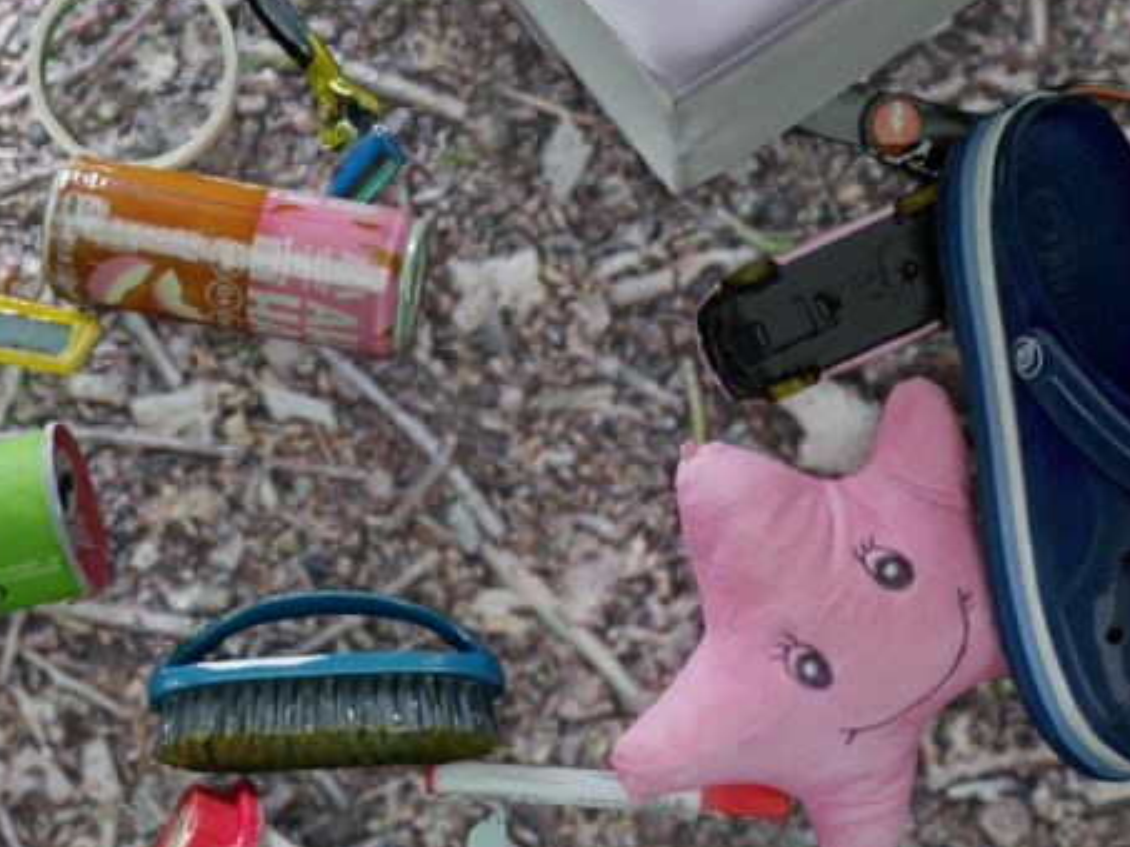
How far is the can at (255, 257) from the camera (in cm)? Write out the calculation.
Edges: (44, 223), (419, 289)
True span parallel to the image plane ≈ 15.0 cm
Span in the image = √((419 - 44)² + (289 - 223)²) = 381 px
Focal length ≈ 2290 px
Depth = focal length × true span / span in the image = 2290 × 15.0 / 381 = 90.2 cm
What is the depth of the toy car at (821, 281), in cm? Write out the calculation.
Edges: (701, 356), (938, 249)
True span parallel to the image plane ≈ 10.0 cm
Span in the image = √((938 - 701)² + (356 - 249)²) = 260 px
Depth = focal length × true span / span in the image = 2290 × 10.0 / 260 = 88.1 cm
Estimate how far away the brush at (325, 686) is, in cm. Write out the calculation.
Edges: (146, 693), (504, 677)
True span parallel to the image plane ≈ 14.3 cm
Span in the image = √((504 - 146)² + (693 - 677)²) = 358 px
Depth = focal length × true span / span in the image = 2290 × 14.3 / 358 = 91.5 cm
